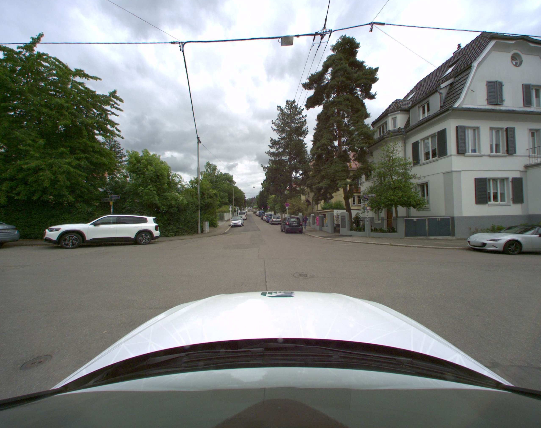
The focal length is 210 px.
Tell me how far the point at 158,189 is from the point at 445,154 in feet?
66.0

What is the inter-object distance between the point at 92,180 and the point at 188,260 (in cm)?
1190

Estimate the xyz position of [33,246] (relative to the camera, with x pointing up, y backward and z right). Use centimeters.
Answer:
(-157, -1020, -1144)

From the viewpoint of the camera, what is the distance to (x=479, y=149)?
43.5ft

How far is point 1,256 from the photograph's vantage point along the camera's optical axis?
7991 mm

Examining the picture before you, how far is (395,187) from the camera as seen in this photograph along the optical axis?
13261 millimetres

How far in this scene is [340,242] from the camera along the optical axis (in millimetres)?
12569

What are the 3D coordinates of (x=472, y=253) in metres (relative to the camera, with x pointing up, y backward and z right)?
(-1.66, -8.65, 8.69)

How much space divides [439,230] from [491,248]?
456 centimetres

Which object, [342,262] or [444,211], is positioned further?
[444,211]

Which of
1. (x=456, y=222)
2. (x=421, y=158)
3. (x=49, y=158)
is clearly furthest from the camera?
(x=421, y=158)

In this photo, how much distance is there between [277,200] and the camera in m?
43.8

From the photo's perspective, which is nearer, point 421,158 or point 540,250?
point 540,250

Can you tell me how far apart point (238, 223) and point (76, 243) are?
19.4m

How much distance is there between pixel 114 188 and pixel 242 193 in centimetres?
5308

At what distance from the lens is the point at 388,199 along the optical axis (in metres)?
13.3

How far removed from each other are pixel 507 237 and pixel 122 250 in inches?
665

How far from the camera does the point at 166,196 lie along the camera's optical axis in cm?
1533

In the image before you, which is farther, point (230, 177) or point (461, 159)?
point (230, 177)

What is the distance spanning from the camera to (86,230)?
10.1 metres

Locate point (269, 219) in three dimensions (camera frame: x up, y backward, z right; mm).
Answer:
(-954, -35457, -141)

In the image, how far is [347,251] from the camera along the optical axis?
9083 mm

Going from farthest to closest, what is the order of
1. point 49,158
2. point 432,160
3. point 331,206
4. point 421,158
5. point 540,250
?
point 331,206 → point 421,158 → point 432,160 → point 49,158 → point 540,250
